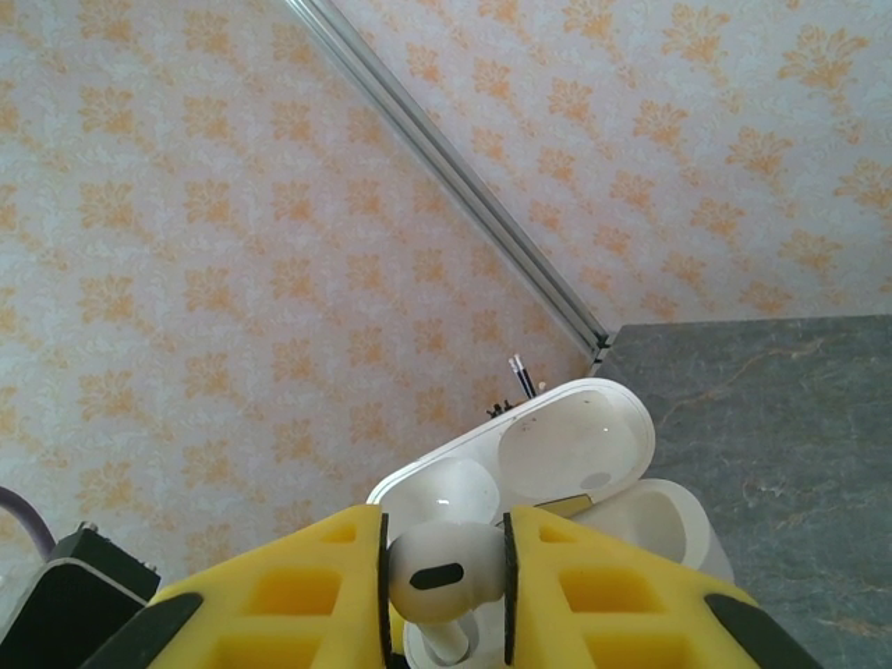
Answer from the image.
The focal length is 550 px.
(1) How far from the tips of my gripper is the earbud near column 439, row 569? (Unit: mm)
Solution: 12 millimeters
